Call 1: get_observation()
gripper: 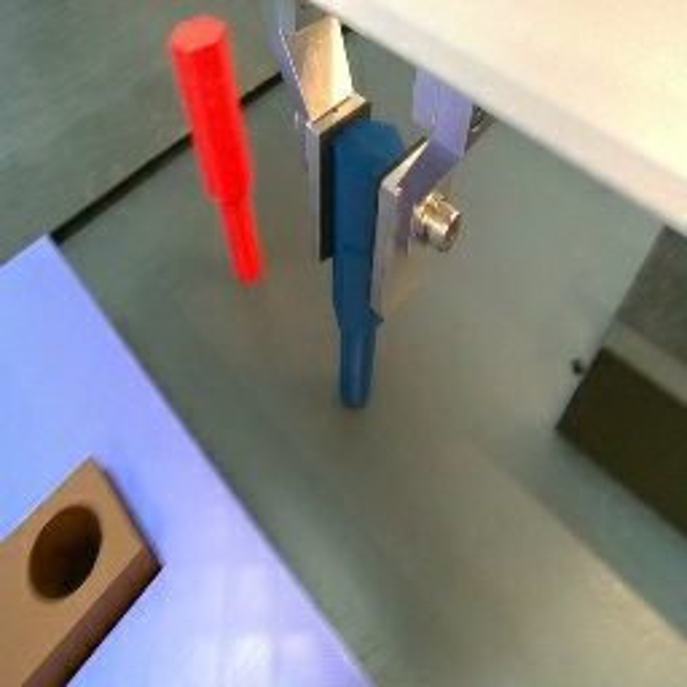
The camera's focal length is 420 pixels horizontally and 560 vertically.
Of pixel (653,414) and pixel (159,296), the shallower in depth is pixel (653,414).
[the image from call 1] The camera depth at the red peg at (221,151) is 7 inches.
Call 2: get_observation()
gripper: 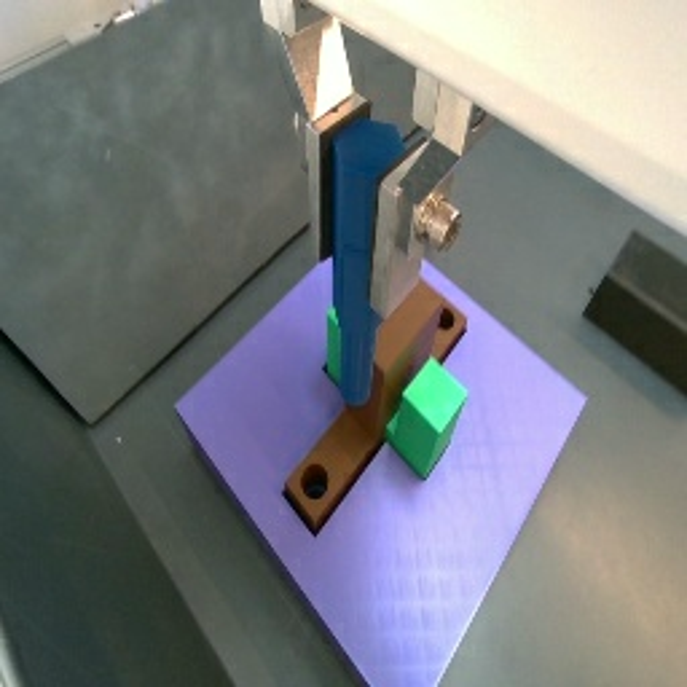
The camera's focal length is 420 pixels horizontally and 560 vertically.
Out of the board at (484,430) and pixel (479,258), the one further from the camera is pixel (479,258).
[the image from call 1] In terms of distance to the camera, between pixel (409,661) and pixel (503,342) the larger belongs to pixel (503,342).
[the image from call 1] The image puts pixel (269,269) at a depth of 10 inches.
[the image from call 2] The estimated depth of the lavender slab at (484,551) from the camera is 11 inches.
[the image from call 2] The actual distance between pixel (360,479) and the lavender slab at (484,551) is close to 4 inches.
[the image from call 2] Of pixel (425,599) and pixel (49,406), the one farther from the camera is pixel (49,406).
